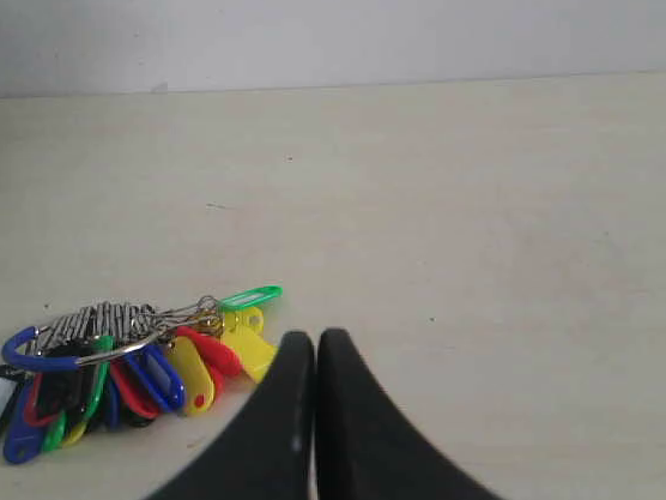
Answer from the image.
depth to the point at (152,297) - 399 mm
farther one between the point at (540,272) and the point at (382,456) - the point at (540,272)
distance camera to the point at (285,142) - 569 mm
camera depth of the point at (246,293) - 394 mm
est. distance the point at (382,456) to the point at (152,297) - 348 mm
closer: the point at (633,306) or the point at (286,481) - the point at (286,481)
